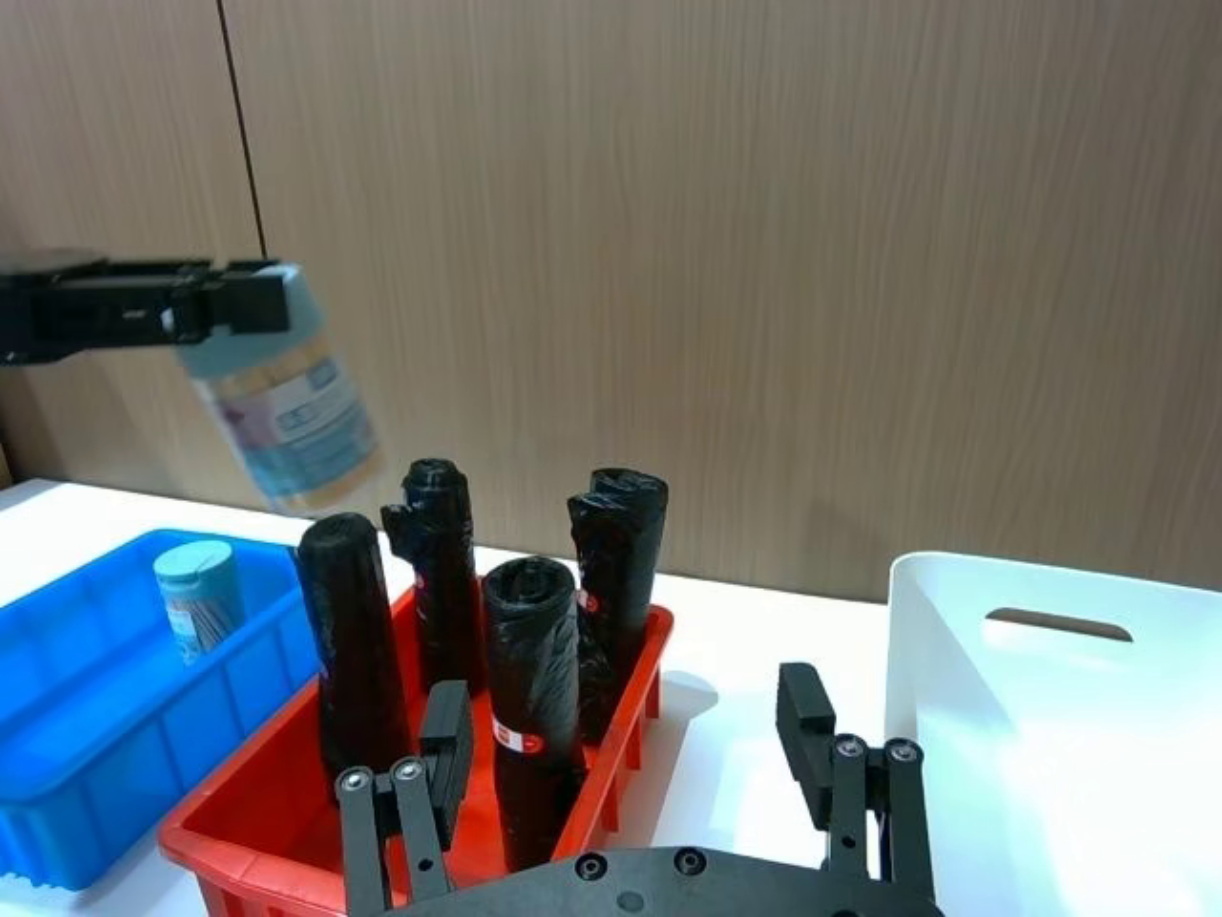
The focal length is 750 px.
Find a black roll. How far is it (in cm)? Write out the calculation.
Pixel: (527, 593)
Opposite edges: (494, 715), (576, 711)
Span in the image = √((576 - 494)² + (715 - 711)²) = 82 px
True span ≈ 3.7 cm
Distance from the camera = focal length × true span / span in the image = 750 × 3.7 / 82 = 33.8 cm
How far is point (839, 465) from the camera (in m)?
0.59
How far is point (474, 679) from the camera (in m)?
0.50
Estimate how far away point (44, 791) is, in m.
0.34
